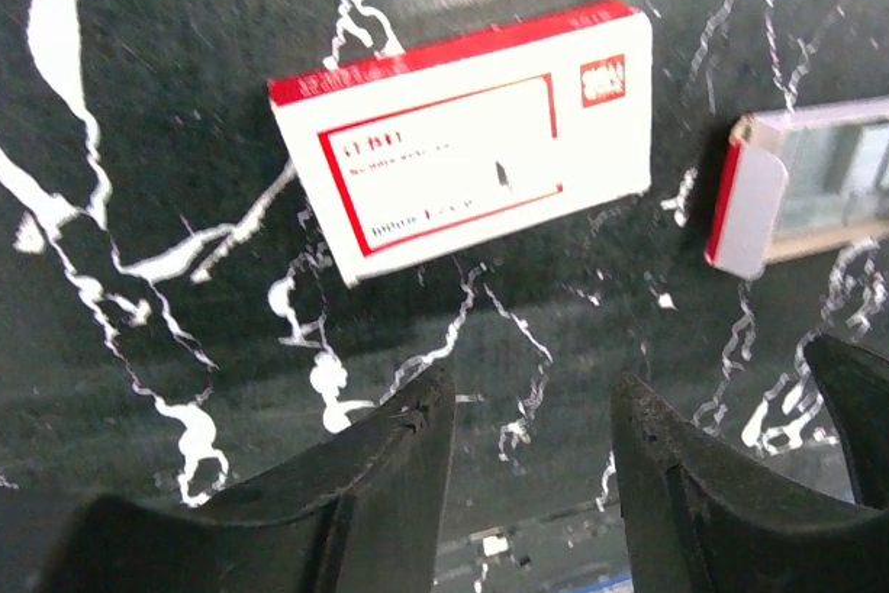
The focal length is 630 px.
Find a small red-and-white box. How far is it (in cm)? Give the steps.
Position in the image: (472, 137)
Endpoints: (303, 185), (650, 99)
Size in pixels = sqrt((650 - 303)^2 + (185 - 99)^2) = 357 px
Physical size: about 6.8 cm
Distance = focal length * physical size / size in pixels = 630 * 6.8 / 357 = 12.0 cm
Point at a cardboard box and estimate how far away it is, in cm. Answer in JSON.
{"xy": [838, 173], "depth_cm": 17.2}
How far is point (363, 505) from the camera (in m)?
0.074
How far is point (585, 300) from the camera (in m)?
0.175
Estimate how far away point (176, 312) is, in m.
0.131
